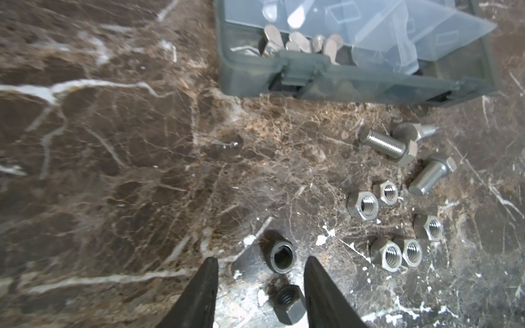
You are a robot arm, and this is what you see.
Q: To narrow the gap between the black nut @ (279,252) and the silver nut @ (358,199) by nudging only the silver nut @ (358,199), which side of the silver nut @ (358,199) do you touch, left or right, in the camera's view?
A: right
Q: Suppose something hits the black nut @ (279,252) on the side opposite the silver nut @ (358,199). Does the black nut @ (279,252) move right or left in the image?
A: right
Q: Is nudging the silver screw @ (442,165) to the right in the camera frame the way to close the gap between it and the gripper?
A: no
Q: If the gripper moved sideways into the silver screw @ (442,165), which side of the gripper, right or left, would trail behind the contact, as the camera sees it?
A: left
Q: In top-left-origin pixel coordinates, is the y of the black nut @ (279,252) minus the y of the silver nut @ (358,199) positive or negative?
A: positive
